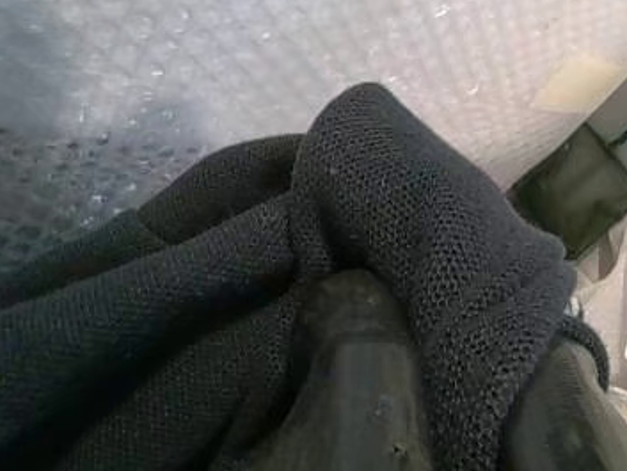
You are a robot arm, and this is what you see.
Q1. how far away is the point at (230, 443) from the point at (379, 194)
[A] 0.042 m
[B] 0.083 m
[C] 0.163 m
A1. [A]

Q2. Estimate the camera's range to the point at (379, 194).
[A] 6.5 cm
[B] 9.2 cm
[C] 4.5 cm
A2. [B]

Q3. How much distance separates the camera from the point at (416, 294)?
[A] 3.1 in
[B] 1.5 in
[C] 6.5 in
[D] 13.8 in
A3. [A]

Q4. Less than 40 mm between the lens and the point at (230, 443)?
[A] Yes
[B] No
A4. [B]

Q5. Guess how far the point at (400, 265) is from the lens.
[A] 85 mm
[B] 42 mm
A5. [A]

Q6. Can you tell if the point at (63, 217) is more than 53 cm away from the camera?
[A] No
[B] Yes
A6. [A]

